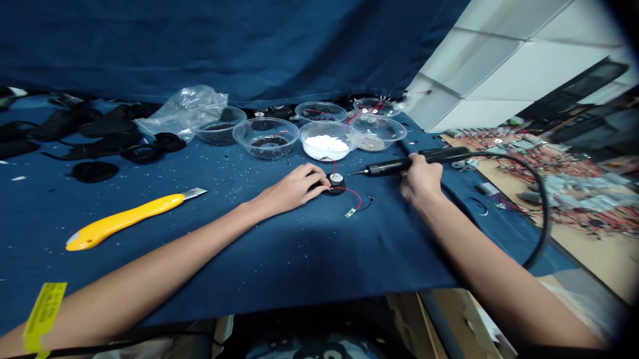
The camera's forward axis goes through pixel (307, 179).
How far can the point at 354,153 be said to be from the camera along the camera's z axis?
0.398m

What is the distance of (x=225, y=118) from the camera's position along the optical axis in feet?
1.425

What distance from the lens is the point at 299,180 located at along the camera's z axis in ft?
0.818

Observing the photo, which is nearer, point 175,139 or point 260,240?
point 260,240

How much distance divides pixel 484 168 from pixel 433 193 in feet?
1.055

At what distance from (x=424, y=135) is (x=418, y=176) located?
35.3 centimetres

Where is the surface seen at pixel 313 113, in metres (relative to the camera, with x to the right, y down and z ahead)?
(0.020, -0.282, 0.509)

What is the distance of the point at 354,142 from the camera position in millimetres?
414

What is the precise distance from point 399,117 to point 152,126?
745 millimetres

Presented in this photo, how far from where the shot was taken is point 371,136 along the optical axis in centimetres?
44.4

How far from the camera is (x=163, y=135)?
0.350 meters

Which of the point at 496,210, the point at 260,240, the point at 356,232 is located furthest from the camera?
the point at 496,210

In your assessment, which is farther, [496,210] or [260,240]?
[496,210]

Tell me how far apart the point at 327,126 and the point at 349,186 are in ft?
0.768

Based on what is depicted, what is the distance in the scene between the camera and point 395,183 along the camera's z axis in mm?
339

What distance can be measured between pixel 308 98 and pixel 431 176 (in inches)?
16.56

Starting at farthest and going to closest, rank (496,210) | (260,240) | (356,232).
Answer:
1. (496,210)
2. (356,232)
3. (260,240)

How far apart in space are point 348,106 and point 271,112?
287 millimetres

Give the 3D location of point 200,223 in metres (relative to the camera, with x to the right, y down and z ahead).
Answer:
(-0.175, 0.098, 0.258)

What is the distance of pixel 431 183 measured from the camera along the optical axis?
0.241 meters

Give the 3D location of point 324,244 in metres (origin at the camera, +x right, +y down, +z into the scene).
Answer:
(0.028, 0.139, 0.250)

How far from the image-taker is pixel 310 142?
39.2 centimetres
